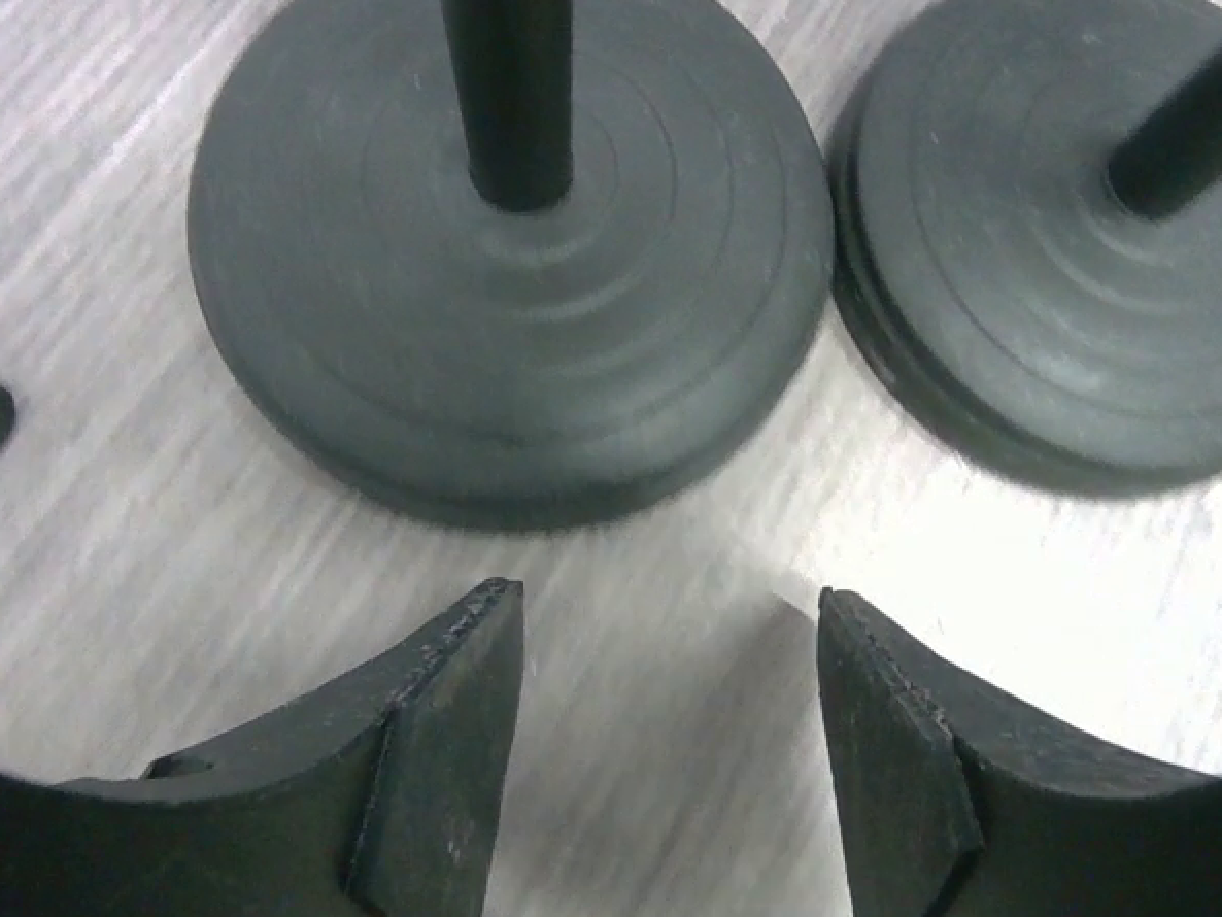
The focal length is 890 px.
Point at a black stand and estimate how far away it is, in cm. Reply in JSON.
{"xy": [516, 227], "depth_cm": 14.4}
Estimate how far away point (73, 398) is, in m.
0.148
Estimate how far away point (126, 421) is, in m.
0.149
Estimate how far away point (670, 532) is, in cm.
15.8
